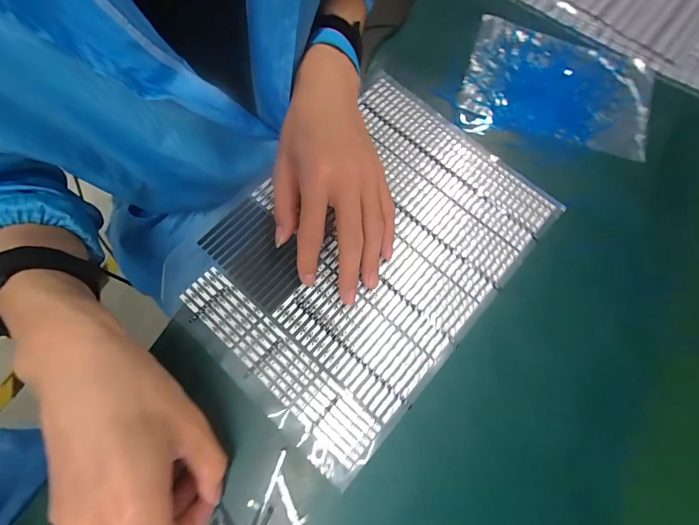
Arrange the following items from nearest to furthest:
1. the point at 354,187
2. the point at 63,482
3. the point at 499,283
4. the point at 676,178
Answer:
1. the point at 63,482
2. the point at 354,187
3. the point at 499,283
4. the point at 676,178

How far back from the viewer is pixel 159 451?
0.623ft

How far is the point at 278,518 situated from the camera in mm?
239

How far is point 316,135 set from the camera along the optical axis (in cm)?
25.7

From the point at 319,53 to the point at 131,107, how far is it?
6.00 inches

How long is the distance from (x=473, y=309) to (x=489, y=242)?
0.065 meters

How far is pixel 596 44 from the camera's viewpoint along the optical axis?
1.296 ft

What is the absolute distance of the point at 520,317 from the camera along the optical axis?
0.510 metres

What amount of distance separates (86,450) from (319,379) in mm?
143

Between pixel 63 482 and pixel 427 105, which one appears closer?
pixel 63 482

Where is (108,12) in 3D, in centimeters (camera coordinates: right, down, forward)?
(-12.9, -13.3, 18.3)

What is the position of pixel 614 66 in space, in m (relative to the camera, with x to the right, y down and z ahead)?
(0.296, -0.219, 0.383)

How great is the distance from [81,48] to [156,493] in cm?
25.0

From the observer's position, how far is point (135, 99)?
0.234 m

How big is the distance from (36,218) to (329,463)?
282 mm

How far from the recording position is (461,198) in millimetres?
322

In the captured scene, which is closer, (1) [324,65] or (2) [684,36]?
(1) [324,65]

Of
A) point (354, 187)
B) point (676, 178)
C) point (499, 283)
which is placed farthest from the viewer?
point (676, 178)

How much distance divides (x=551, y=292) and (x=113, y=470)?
49.4 cm

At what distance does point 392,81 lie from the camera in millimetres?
356

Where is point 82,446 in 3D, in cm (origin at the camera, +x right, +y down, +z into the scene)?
(-13.6, 9.4, 17.5)

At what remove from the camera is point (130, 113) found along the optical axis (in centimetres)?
23.9
